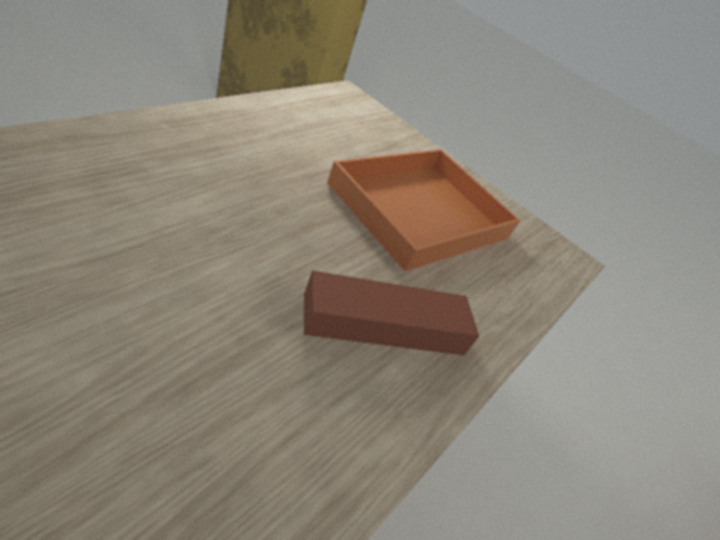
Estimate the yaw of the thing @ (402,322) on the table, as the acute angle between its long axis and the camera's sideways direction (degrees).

5°

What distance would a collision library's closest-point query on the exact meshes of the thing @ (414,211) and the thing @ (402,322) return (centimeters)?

8 centimetres

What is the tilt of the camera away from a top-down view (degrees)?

49°

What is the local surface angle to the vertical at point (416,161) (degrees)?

1°

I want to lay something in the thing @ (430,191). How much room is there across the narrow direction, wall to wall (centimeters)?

23 centimetres

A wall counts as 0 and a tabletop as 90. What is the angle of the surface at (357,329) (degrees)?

0°

